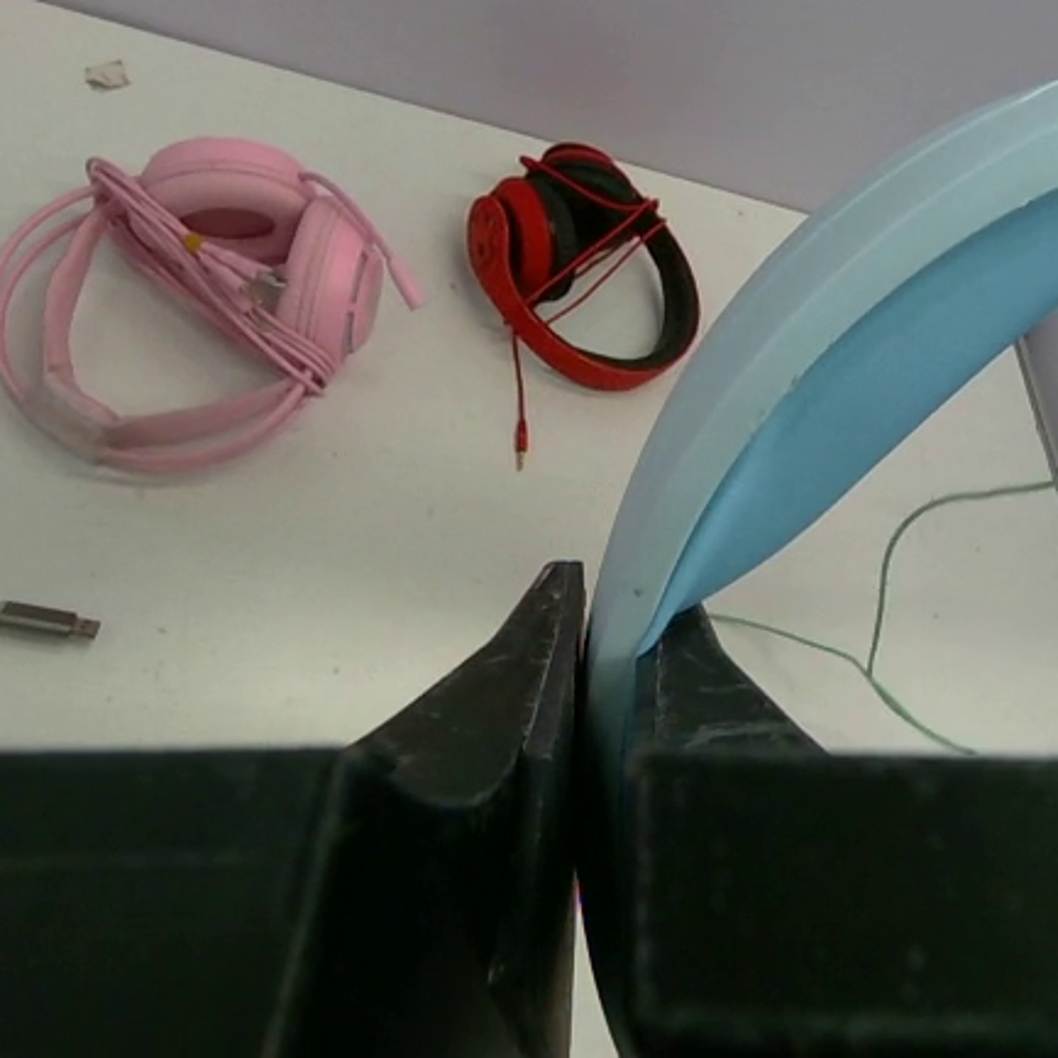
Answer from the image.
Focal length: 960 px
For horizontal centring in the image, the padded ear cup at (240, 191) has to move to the right.
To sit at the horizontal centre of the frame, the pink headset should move right.
